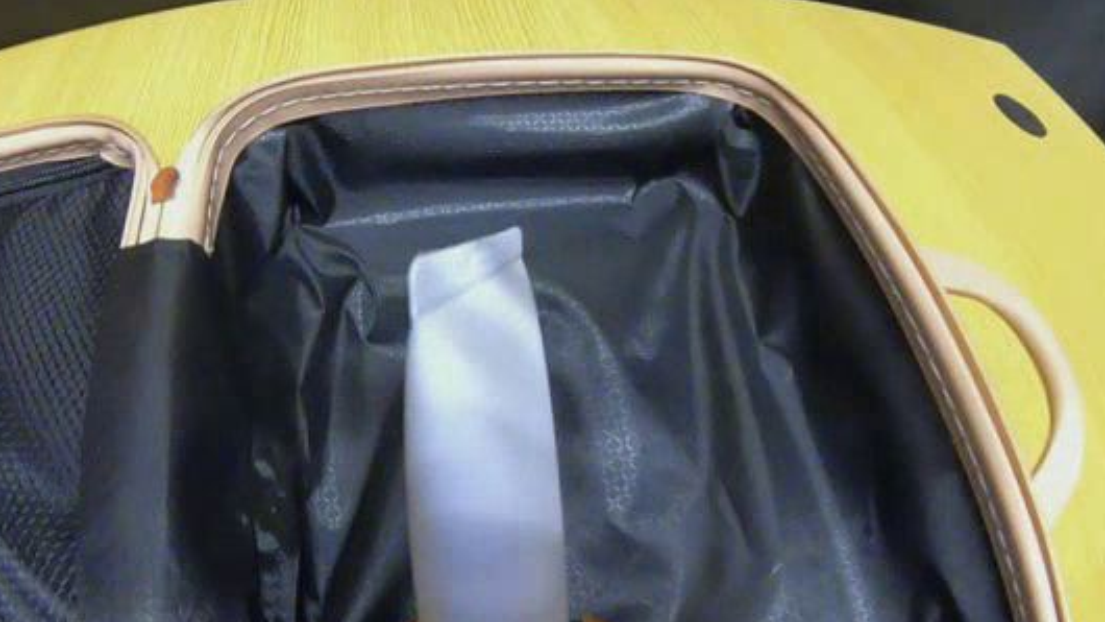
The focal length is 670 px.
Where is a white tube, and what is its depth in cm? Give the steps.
Location: (486, 516)
Opposite edges: (412, 550), (564, 538)
Size in pixels = sqrt((564 - 412)**2 + (550 - 538)**2) = 152 px
True size ~ 2.7 cm
Distance from the camera = focal length * true size / size in pixels = 670 * 2.7 / 152 = 11.9 cm
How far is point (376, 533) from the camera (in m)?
0.19
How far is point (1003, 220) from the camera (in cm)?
32.5
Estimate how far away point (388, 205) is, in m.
0.25
